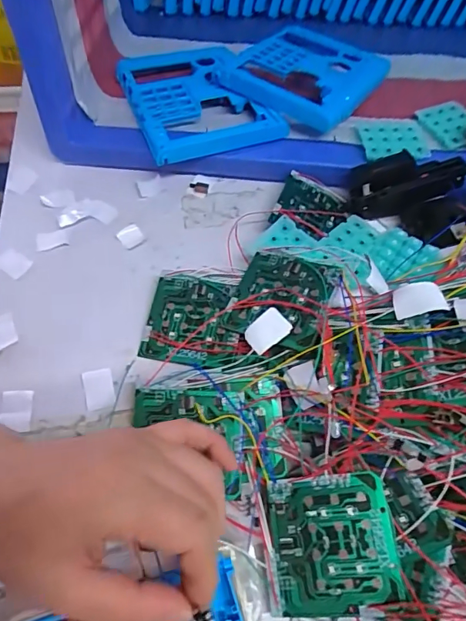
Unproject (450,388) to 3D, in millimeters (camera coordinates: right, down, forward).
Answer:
(122, 44, 254)

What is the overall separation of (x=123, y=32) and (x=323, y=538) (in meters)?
0.566

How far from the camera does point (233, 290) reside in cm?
33.7

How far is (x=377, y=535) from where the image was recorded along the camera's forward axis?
251 millimetres

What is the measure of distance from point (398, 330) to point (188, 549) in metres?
0.174

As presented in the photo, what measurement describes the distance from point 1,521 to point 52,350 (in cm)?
15.0

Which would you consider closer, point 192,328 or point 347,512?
point 347,512

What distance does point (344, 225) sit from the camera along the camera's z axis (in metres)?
0.399

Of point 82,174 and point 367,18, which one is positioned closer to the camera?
point 82,174

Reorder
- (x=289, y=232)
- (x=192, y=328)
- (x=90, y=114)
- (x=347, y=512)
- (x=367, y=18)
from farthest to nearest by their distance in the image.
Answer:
(x=367, y=18), (x=90, y=114), (x=289, y=232), (x=192, y=328), (x=347, y=512)

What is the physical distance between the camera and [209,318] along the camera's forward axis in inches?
12.92

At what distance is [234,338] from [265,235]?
0.102 m

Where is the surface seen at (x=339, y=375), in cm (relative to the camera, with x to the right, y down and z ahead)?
(6.7, 4.1, 28.3)

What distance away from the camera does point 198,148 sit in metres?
0.402

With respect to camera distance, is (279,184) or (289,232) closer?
(289,232)

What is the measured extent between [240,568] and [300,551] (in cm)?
3.7

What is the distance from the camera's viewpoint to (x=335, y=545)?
254 mm

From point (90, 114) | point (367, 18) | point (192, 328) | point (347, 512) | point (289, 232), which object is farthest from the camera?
point (367, 18)

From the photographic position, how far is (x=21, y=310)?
0.340 meters

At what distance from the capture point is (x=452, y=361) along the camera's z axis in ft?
0.844

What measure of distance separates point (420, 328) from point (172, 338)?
0.168m

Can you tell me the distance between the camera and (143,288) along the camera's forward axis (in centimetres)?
35.9

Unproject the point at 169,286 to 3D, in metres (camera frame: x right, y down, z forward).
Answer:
(-0.050, -0.019, 0.347)
